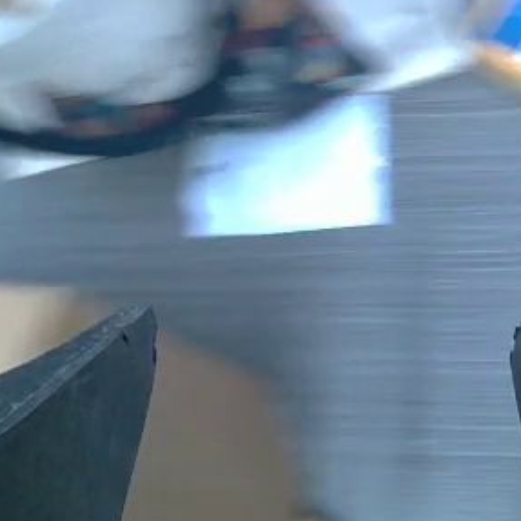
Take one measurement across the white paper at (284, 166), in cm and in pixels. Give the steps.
Actual span ≈ 14.4 cm
Edge pixels: (183, 175), (389, 158)
Apparent span = √((389 - 183)² + (175 - 158)²) = 207 px
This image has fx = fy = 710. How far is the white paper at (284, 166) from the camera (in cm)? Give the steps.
Depth = focal length × actual span / apparent span = 710 × 14.4 / 207 = 49.4 cm
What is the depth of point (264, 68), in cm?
38.5
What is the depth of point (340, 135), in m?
0.473
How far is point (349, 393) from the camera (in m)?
0.414
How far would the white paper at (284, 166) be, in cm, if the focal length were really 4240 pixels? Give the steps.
Depth = focal length × actual span / apparent span = 4240 × 14.4 / 207 = 295.0 cm
